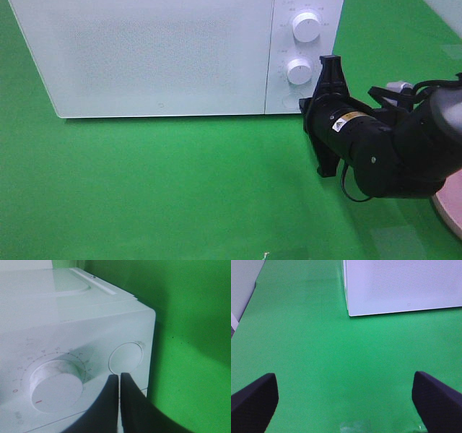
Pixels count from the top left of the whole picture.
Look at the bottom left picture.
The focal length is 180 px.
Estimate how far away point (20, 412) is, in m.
0.144
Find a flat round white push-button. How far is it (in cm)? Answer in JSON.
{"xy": [126, 357], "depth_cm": 15.5}
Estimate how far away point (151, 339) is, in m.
0.159
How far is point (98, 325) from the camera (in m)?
0.135
